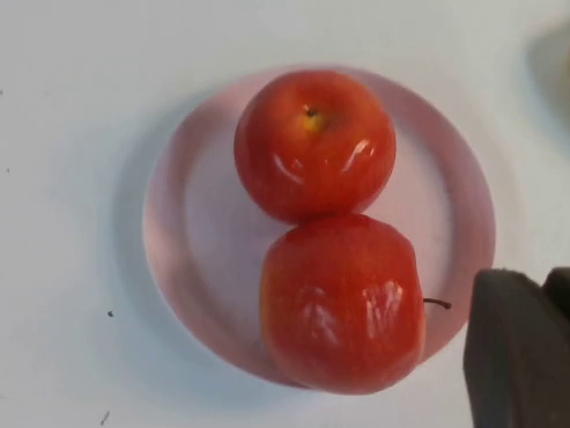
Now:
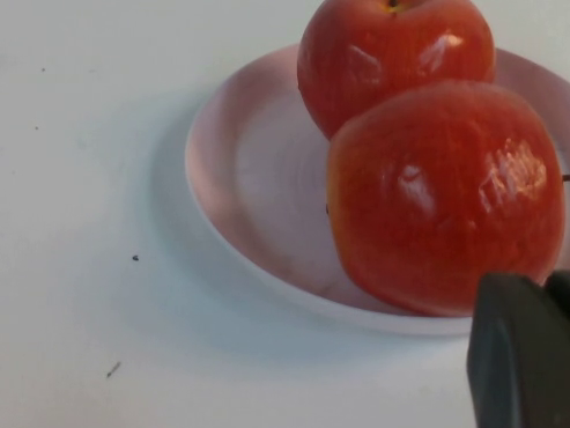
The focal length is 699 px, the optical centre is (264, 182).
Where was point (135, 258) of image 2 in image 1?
[110, 314]
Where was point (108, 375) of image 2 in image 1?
[101, 422]
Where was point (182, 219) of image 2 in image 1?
[143, 270]
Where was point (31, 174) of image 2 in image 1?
[12, 224]
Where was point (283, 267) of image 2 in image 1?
[225, 317]
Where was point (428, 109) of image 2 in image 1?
[328, 271]
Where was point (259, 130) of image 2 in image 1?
[202, 170]
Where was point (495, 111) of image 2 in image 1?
[376, 277]
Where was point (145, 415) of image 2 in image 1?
out of view
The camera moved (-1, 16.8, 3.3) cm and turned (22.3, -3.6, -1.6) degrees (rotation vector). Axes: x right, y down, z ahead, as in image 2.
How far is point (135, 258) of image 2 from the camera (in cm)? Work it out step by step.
In image 1: (110, 314)
Lens distortion: small
Without the rotation = (110, 314) rotated by (-22.3, 3.6, 1.6) degrees = (126, 627)
Shift in y = 627 − 258 = 369 px
Pixels from centre = 627 − 182 = 445 px
Depth = (focal length × move down − pixels from centre × move ahead) ÷ shift = (699 × 16.8 − 445 × 3.3) ÷ 369 = (11743.2 − 1468.5) ÷ 369 = 10274.7 ÷ 369 = 27.8 cm
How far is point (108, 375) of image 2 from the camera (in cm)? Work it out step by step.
In image 1: (101, 422)
Lens distortion: small
Without the rotation = (101, 422) rotated by (-22.3, 3.6, 1.6) degrees = (100, 782)
Shift in y = 782 − 375 = 407 px
Pixels from centre = 782 − 182 = 600 px
Depth = (focal length × move down − pixels from centre × move ahead) ÷ shift = (699 × 16.8 − 600 × 3.3) ÷ 407 = (11743.2 − 1980) ÷ 407 = 9763.2 ÷ 407 = 24.0 cm
